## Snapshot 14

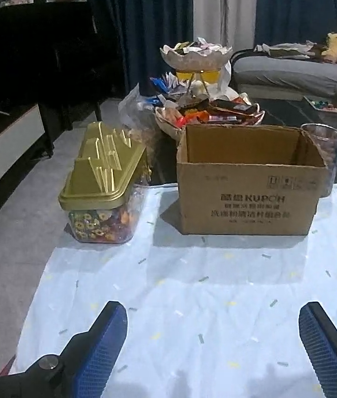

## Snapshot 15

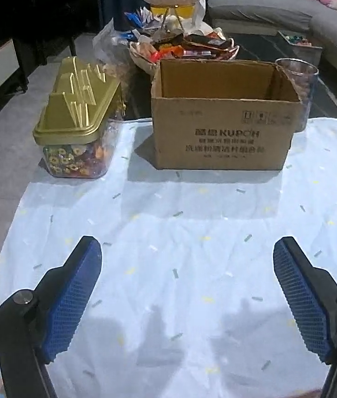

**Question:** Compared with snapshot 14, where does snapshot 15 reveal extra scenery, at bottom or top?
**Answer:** Bottom.

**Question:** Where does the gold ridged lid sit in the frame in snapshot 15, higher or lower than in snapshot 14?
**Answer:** Higher.

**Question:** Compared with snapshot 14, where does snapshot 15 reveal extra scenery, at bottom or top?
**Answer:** Bottom.

